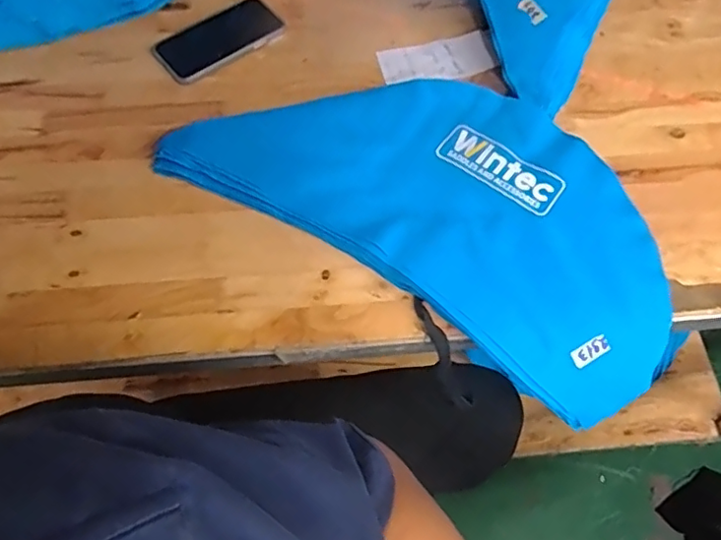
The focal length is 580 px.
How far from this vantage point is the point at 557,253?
0.517 metres

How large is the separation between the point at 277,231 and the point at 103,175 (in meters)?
0.193

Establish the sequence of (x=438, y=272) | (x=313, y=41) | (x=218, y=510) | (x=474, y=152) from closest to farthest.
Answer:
(x=218, y=510), (x=438, y=272), (x=474, y=152), (x=313, y=41)

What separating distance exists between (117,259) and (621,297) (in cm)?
46.3

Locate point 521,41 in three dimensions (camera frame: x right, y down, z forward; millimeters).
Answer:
(170, -239, 612)

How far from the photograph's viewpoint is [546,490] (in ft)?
3.892

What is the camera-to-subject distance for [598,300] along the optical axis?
504mm

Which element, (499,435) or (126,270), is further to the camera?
(499,435)

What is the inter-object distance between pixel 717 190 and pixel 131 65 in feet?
2.135

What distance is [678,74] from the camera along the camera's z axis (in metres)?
0.673

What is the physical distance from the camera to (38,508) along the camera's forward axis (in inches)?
6.17

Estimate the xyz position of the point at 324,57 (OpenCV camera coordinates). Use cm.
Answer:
(-4.1, -24.8, 68.7)

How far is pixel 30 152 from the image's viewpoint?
2.004ft

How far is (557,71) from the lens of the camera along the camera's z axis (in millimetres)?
605

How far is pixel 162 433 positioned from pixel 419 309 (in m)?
0.323

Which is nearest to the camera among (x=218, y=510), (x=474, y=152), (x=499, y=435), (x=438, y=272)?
(x=218, y=510)

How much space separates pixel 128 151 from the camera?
61.1 centimetres

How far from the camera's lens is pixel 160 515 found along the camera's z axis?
190 mm

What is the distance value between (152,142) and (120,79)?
10.1 centimetres

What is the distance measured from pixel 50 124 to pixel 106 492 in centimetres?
56.1

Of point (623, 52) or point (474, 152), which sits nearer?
point (474, 152)

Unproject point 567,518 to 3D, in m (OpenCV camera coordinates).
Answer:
(0.437, 0.525, 1.177)

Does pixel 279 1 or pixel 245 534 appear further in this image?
pixel 279 1
